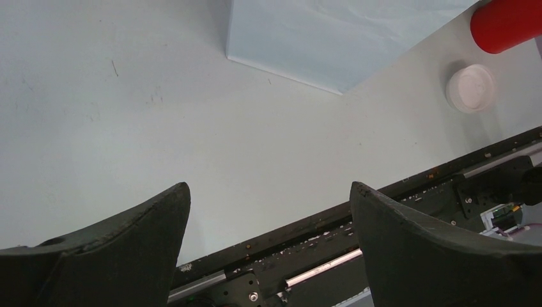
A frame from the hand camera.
the white coffee lid @ (x=471, y=89) est. width = 9.9 cm.
the white coffee lid @ (x=471, y=89) range from camera = 53.2 cm.
